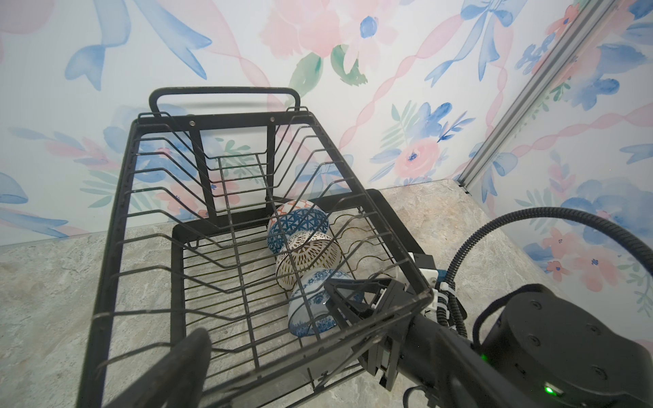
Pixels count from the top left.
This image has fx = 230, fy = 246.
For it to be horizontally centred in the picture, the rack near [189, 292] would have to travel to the right.
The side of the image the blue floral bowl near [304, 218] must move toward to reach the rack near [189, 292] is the left.
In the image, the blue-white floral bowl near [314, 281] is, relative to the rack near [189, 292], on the right.
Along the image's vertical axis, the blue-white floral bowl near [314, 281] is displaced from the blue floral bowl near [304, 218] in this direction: down.
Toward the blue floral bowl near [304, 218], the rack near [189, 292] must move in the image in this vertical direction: up.
